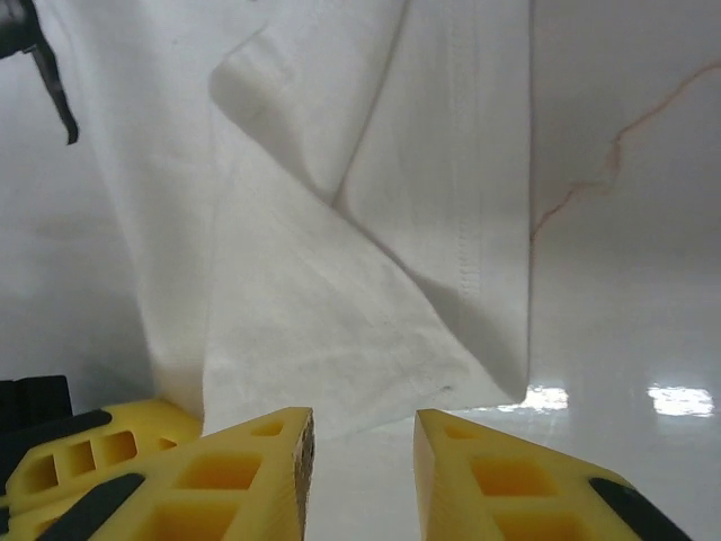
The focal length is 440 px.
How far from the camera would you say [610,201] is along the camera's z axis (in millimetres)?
113

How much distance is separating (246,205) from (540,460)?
122 mm

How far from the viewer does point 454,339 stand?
0.454 feet

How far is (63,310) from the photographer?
0.693 feet

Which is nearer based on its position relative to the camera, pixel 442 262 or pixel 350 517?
pixel 442 262

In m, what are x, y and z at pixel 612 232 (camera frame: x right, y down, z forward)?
(0.066, -0.010, 0.114)

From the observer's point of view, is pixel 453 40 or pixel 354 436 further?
pixel 354 436

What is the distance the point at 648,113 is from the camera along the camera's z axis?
10.5cm

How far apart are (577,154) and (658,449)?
8.5 centimetres

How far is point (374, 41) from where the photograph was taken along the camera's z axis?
0.411 ft

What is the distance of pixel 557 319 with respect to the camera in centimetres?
12.5

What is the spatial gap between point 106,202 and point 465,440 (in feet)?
0.567

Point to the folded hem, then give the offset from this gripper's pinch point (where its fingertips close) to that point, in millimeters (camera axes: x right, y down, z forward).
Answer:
(486, 227), offset (35, -46, 32)

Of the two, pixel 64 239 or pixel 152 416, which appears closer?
pixel 152 416

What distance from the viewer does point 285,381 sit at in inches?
6.62

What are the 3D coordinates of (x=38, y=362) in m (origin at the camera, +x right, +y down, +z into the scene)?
(-0.168, 0.048, 0.231)

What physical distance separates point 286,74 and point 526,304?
101 millimetres

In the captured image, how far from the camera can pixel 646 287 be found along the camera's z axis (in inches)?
4.51
